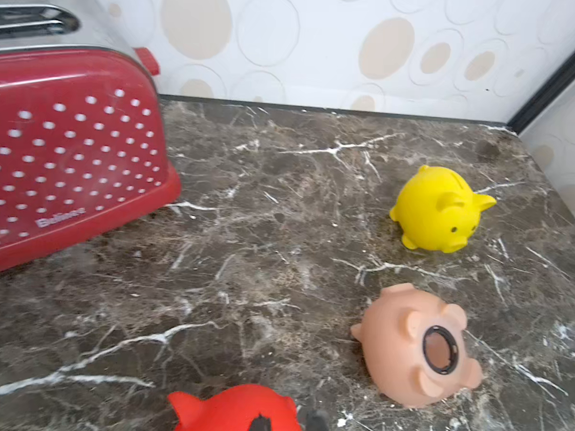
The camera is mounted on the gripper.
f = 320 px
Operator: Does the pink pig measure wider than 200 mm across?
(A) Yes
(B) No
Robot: (B) No
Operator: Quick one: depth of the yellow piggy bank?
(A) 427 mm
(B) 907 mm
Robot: (A) 427 mm
